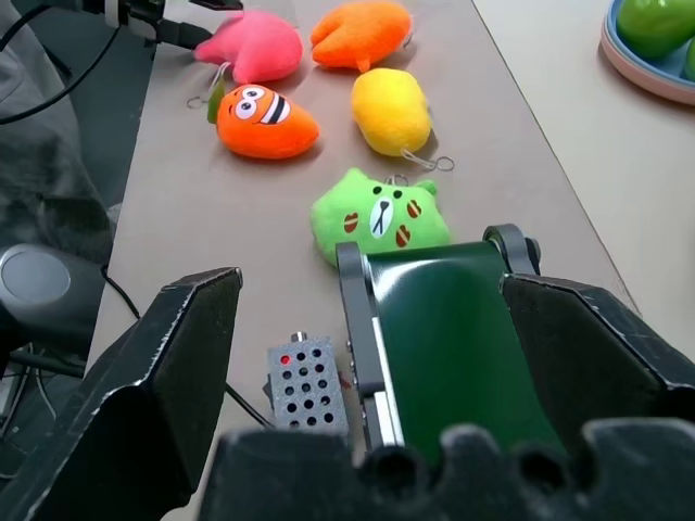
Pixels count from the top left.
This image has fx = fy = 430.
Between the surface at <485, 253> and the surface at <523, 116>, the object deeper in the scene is the surface at <523, 116>.
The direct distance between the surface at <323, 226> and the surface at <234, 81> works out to 219 millimetres.
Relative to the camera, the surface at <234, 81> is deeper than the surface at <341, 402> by 193 millimetres.
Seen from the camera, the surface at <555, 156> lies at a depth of 393 millimetres.
